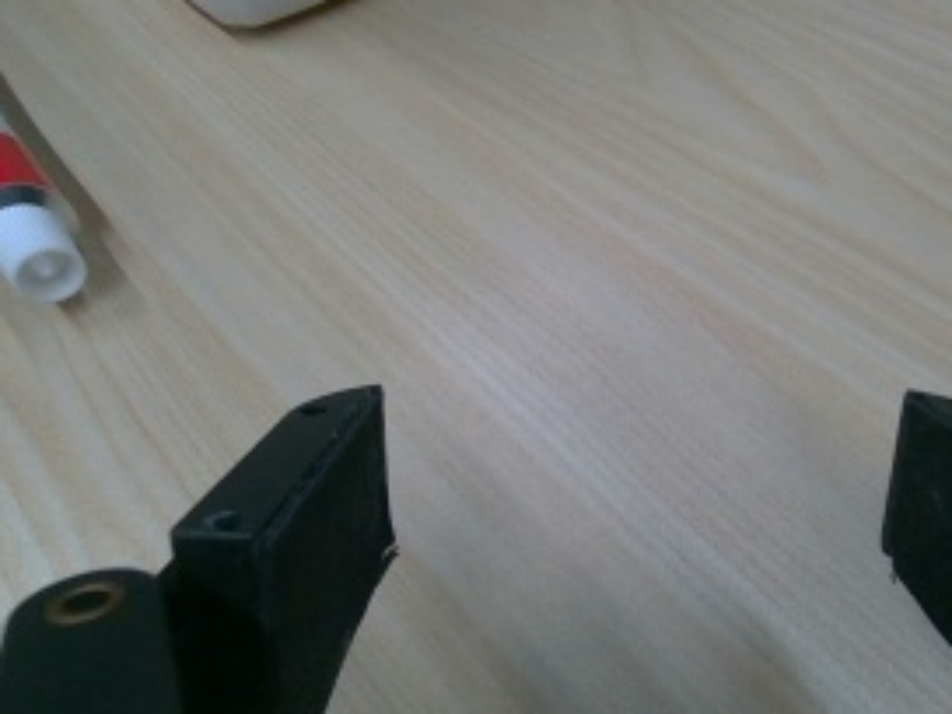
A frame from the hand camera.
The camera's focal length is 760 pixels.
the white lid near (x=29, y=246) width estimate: 0.013 meters
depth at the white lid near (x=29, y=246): 0.148 meters
